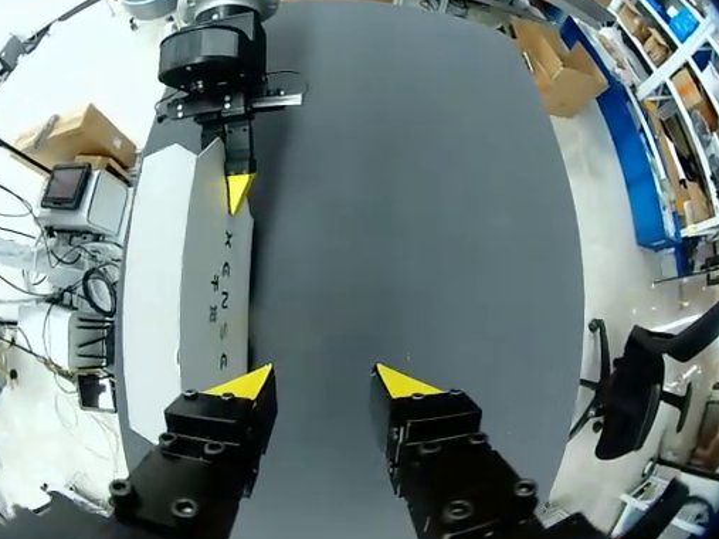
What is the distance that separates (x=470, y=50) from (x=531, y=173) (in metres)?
0.28

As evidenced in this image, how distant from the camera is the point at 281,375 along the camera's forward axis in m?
0.32

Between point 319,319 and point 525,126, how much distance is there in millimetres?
464

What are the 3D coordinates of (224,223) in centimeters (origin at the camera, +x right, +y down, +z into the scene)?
(-11.1, -3.8, 22.9)

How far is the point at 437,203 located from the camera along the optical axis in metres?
0.38

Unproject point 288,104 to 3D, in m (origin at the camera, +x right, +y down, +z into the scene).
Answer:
(-0.056, -0.139, 0.218)

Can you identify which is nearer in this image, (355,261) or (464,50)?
(355,261)

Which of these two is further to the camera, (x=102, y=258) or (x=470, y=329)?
(x=102, y=258)

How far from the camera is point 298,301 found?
33.8 cm

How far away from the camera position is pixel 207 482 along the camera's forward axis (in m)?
0.05

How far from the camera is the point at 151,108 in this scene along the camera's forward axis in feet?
3.69

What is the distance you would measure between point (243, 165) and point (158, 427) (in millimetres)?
215

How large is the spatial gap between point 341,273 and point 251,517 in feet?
1.19

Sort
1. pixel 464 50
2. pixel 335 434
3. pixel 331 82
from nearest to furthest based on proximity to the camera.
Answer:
pixel 335 434, pixel 331 82, pixel 464 50

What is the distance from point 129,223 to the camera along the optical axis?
1.067 ft

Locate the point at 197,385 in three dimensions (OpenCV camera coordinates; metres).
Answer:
(-0.109, 0.081, 0.172)

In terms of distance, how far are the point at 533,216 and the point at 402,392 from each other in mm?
407

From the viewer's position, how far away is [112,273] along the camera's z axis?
87.7 cm

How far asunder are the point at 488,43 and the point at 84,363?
1.58 m

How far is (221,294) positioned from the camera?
22.6 centimetres

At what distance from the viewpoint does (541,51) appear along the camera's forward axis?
105.4cm

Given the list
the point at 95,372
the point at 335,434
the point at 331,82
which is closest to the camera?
the point at 335,434

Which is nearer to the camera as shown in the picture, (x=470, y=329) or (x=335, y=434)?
(x=335, y=434)
